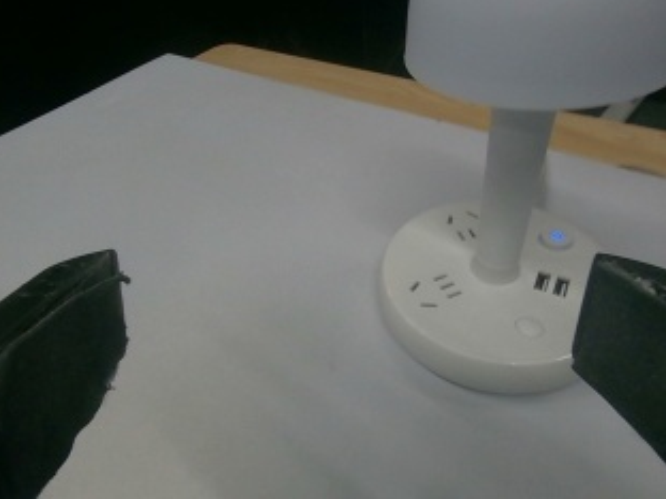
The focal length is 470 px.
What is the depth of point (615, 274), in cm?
7.8
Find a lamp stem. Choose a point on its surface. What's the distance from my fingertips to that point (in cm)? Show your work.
Where the fingertips would meet: at (337, 269), depth ~ 11.2 cm
Lamp stem: at (519, 129), depth ~ 17.7 cm
Ahead = object depth - fingertip depth = 17.7 - 11.2 = 6.5 cm
Right of the fingertips ~ 7.5 cm
Down from the fingertips ~ -5.0 cm
Straight-line distance = sqrt(ahead**2 + right**2 + down**2) = sqrt(6.5**2 + 7.5**2 + (-5.0)**2) = 11.1 cm
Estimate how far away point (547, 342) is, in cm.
20.5
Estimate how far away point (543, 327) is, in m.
0.210
